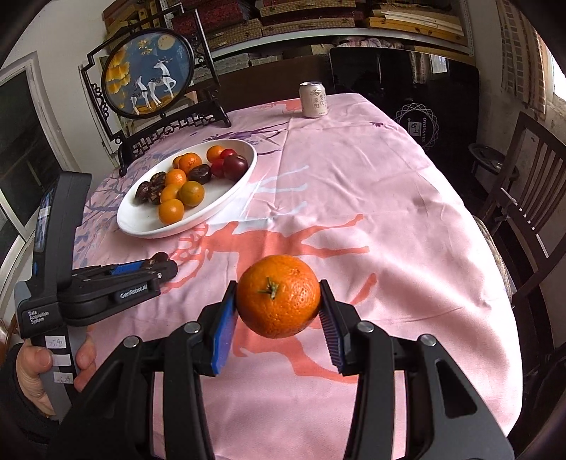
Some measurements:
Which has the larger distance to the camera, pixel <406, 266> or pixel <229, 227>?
pixel <229, 227>
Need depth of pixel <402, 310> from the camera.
144 mm
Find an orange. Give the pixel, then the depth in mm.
<278, 295>, 96 mm
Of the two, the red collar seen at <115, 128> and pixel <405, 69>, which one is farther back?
can't see any red collar
